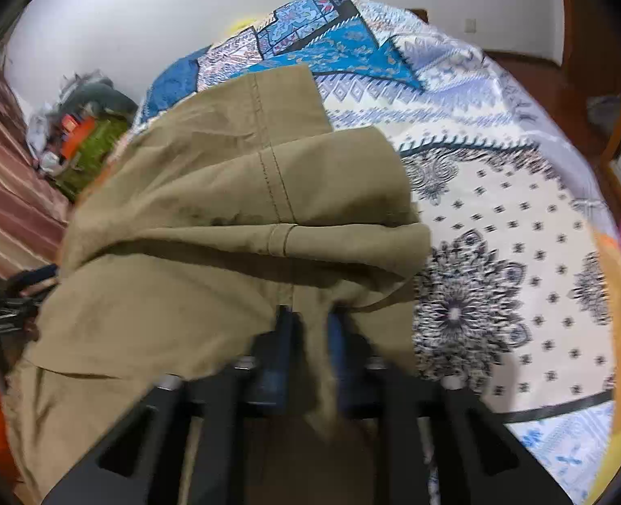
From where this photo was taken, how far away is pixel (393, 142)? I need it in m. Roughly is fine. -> 0.20 m
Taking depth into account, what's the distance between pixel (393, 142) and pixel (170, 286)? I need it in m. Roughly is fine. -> 0.21 m
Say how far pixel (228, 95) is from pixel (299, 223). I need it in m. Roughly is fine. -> 0.20 m
